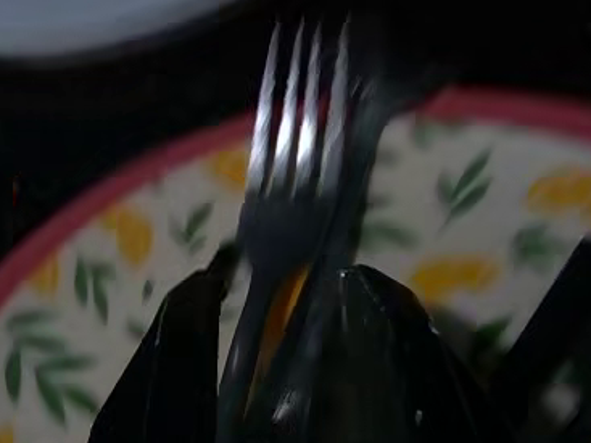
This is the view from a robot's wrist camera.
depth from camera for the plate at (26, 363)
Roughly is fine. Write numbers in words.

Fifteen centimetres

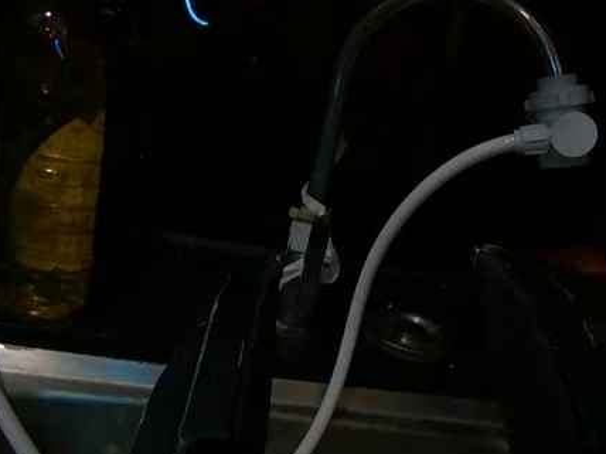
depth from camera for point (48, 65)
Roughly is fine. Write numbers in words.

Forty centimetres

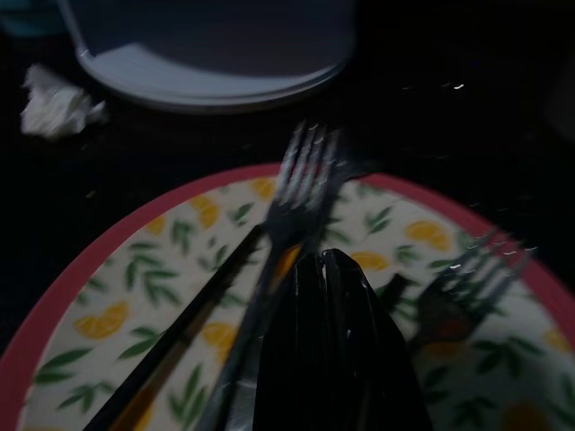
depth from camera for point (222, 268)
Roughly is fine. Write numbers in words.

Sixteen centimetres

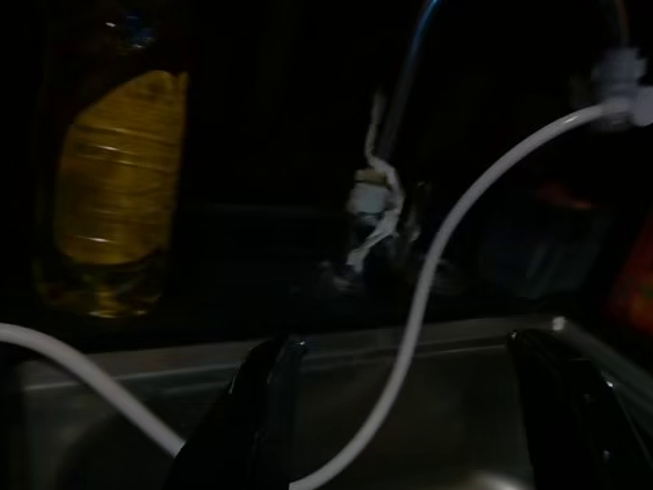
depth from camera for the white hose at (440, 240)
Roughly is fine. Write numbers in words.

Forty-three centimetres

